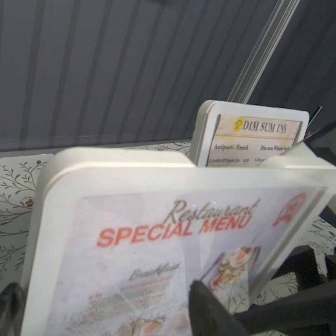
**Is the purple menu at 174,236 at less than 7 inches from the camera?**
Yes.

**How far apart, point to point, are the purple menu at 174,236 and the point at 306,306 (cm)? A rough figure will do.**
~11 centimetres

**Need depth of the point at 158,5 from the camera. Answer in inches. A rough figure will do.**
The depth is 18 inches.

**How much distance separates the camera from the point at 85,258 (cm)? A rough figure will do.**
Its depth is about 9 centimetres.

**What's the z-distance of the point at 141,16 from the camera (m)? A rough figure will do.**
0.45 metres or so.

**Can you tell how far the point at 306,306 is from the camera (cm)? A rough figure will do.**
18 centimetres.

